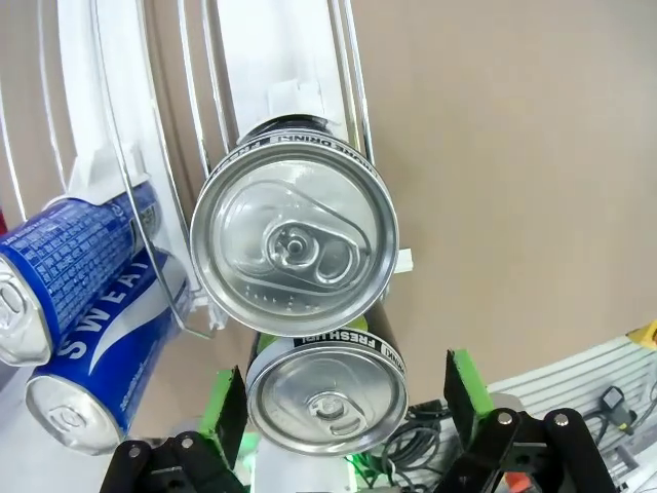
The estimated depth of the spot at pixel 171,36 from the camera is 184 mm.
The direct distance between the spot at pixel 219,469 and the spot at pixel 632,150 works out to 362 mm.
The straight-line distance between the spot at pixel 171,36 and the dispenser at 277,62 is 71 mm.
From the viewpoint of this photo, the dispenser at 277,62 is 195 mm away.
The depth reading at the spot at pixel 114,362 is 140 mm.
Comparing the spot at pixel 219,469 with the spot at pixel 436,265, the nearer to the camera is the spot at pixel 219,469.
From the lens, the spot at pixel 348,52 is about 201 mm away.
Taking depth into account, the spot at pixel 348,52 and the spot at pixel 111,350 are 207 mm apart.
